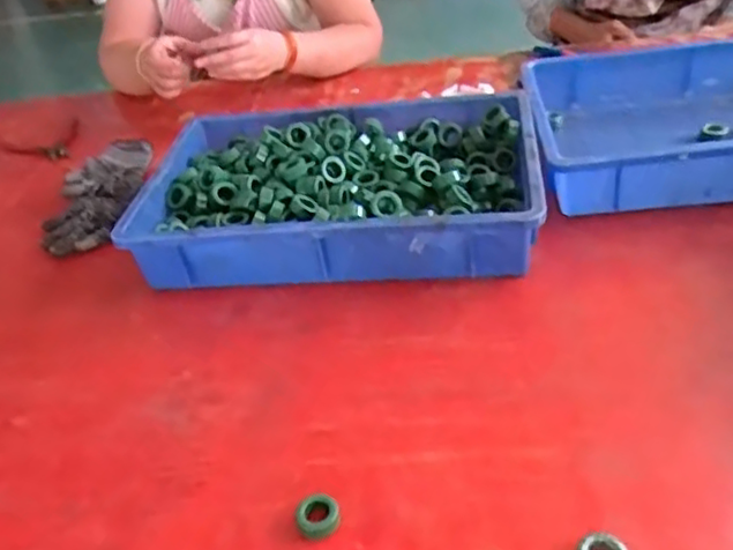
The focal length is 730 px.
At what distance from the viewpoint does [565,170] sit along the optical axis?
2.485ft

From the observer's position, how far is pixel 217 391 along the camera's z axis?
0.658 metres

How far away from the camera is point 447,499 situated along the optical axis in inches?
20.79

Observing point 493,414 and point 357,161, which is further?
point 357,161

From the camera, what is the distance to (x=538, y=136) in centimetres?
80.7

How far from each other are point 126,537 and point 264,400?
0.511 feet

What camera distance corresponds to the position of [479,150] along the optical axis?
33.87 inches

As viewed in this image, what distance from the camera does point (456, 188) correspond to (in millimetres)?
754

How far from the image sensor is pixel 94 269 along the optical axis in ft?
2.856

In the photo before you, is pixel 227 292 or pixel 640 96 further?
pixel 640 96

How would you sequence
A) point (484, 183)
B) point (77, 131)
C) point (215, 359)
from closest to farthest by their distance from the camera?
point (215, 359) < point (484, 183) < point (77, 131)

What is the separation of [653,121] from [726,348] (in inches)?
17.99

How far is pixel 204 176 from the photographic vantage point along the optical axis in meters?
0.857

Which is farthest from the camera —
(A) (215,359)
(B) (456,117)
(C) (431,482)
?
(B) (456,117)

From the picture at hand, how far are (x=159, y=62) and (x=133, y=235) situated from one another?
0.408 meters

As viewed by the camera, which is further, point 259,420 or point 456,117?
point 456,117

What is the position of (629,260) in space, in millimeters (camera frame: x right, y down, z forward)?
(262, -14, 731)

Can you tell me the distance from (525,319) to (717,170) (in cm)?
26.6

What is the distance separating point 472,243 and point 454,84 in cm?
49.9

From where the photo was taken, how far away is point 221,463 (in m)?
0.591

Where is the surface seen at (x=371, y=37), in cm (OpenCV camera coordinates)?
(0.8, -40.0, 123.6)

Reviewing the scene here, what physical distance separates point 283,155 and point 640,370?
45.5cm

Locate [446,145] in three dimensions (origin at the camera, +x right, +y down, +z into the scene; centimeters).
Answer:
(9.8, -16.0, 90.1)
